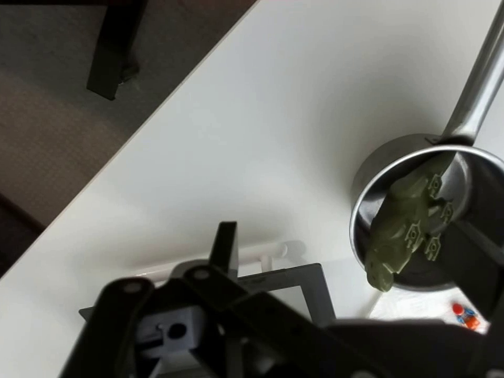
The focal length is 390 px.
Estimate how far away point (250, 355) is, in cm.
9.7
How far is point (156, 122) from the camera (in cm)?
40.2
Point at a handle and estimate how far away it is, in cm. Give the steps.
Position in the image: (470, 112)
Opposite edges: (475, 64), (503, 77)
Apparent span = sqrt((503 - 475)^2 + (77 - 64)^2) = 31 px
Real span: about 2.2 cm
Distance = focal length * real span / apparent span = 390 * 2.2 / 31 = 27.7 cm
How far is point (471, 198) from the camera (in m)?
0.400
